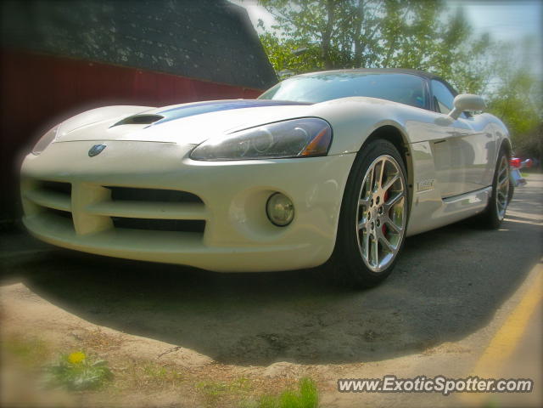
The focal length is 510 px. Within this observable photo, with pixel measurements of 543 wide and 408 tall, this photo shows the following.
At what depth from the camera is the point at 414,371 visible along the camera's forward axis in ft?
5.44

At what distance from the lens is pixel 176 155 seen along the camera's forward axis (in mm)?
2301

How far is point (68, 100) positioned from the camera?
6297mm

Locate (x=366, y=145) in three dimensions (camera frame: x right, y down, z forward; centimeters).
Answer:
(49, -30, 261)

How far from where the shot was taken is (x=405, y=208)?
296cm

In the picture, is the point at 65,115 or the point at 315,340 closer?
the point at 315,340

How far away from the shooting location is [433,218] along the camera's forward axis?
11.3 feet

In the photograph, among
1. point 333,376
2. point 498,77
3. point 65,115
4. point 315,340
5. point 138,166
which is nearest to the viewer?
point 498,77

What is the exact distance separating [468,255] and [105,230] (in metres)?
2.41

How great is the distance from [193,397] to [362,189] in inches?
57.2

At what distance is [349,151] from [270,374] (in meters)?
1.17

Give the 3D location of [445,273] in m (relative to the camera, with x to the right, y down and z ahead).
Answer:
(1.02, 0.41, 3.01)

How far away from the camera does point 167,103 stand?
8.48 m

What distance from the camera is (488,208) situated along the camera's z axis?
4.65 m

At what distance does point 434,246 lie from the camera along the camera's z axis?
12.7 feet

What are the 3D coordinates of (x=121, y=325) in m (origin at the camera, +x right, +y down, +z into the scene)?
(-0.60, 0.49, 2.07)

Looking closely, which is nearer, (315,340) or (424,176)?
(315,340)

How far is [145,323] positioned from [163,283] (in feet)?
1.87

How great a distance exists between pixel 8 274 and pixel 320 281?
162 cm

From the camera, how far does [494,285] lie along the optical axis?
277 centimetres

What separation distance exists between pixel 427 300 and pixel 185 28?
8.84 metres

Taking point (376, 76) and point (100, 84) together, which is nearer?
point (376, 76)

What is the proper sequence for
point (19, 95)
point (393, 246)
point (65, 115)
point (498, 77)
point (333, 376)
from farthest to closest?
point (65, 115)
point (393, 246)
point (333, 376)
point (498, 77)
point (19, 95)
